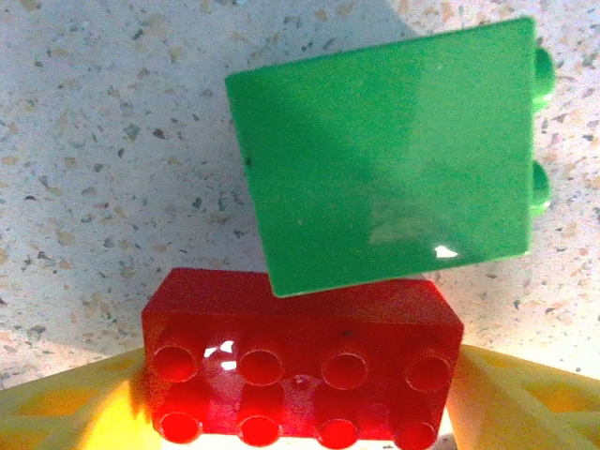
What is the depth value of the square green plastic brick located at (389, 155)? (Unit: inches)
1.9 inches
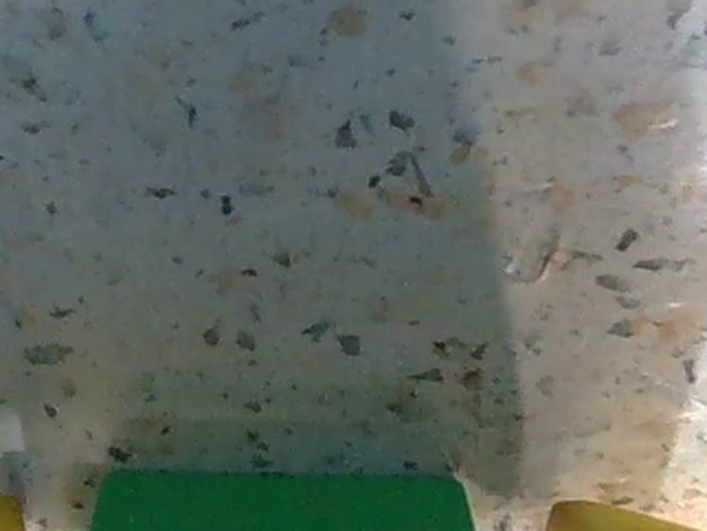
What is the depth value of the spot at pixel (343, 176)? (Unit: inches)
2.9 inches
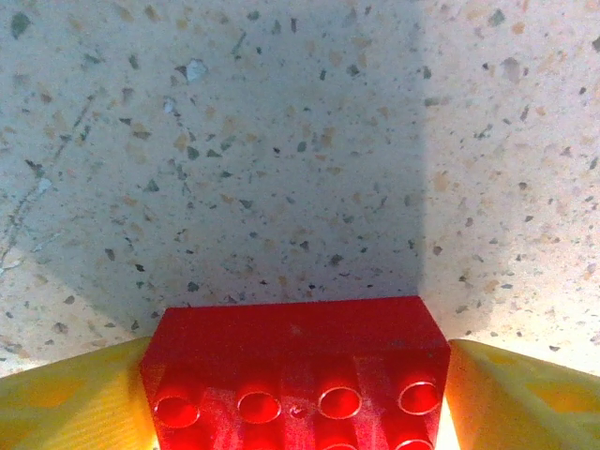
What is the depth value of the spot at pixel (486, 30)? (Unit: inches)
2.7 inches
